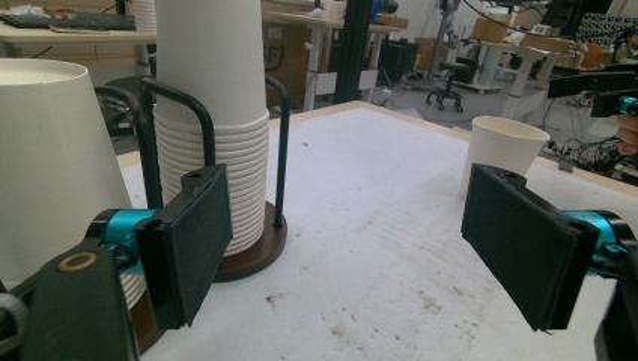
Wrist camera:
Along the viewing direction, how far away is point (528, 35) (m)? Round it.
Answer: 2.1 m
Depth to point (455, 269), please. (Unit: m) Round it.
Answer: 0.3 m
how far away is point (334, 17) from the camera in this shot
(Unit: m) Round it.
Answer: 2.3 m
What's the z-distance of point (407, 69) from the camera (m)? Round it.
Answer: 3.9 m
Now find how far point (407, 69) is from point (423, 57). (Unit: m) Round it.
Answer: 0.6 m
